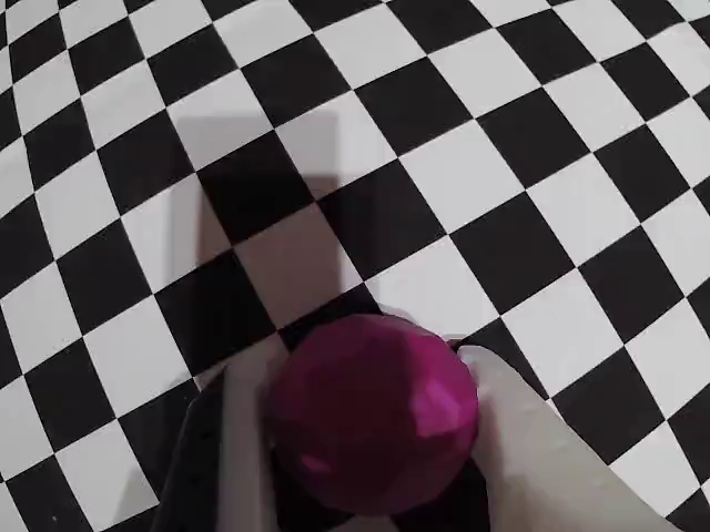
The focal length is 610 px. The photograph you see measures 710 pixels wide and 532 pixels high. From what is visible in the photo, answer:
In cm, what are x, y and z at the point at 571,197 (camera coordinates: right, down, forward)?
(3.8, -1.4, 13.1)

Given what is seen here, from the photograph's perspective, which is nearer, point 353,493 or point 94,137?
point 353,493

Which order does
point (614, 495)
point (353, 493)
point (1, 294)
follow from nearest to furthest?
point (614, 495)
point (353, 493)
point (1, 294)

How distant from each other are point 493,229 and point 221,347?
0.202 ft

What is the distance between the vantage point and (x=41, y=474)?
107 mm

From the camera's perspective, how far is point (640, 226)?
0.130 metres

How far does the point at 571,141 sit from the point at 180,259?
9.2 cm

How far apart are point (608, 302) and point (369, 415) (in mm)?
61

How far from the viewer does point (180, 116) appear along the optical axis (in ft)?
0.437

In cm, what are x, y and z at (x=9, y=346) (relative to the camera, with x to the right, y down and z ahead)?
(-9.3, 2.0, 11.5)

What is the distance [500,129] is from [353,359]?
0.067 meters

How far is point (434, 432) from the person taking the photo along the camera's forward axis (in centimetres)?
9.2

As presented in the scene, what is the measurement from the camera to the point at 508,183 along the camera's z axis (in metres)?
0.131

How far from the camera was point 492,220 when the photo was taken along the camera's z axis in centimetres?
12.9

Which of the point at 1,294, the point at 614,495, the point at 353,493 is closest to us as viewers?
the point at 614,495

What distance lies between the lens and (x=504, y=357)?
12.1 cm

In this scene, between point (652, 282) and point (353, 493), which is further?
point (652, 282)

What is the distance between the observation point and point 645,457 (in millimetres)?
115

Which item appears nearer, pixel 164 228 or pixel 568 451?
pixel 568 451

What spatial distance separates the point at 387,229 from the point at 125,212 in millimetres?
60

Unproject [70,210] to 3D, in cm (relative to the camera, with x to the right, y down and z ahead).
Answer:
(-7.9, -1.2, 12.5)

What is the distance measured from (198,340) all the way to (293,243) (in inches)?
1.13

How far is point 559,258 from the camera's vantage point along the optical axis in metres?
0.127
